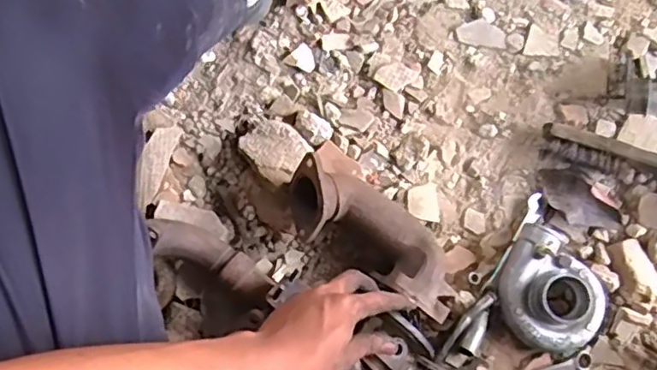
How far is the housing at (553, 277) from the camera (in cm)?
76.4
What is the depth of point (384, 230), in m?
0.693
